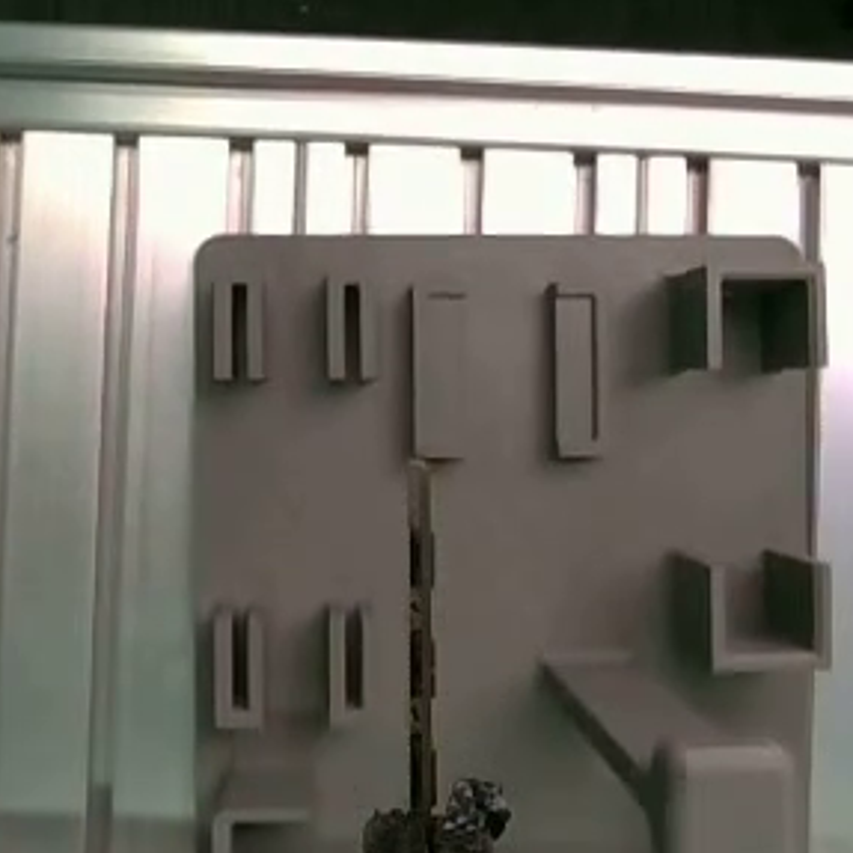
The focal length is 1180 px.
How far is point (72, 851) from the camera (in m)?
0.394
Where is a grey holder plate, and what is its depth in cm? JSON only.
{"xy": [601, 396], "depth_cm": 38.7}
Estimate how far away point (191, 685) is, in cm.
39.6
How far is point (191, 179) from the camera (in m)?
0.401
